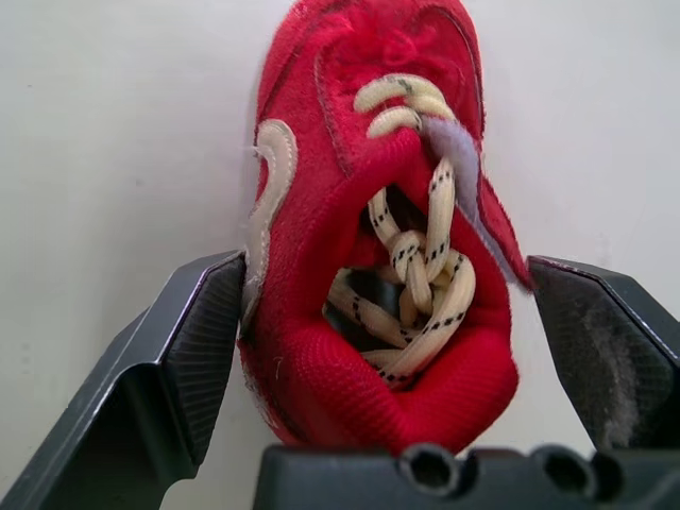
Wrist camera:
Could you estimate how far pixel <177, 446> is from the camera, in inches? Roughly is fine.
3 inches
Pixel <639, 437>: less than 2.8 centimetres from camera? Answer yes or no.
No
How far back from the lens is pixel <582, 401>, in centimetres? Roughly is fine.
8 centimetres
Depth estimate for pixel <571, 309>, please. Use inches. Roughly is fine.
3 inches
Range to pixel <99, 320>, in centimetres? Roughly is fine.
11 centimetres
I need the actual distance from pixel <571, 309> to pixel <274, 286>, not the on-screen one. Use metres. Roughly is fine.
0.06 metres
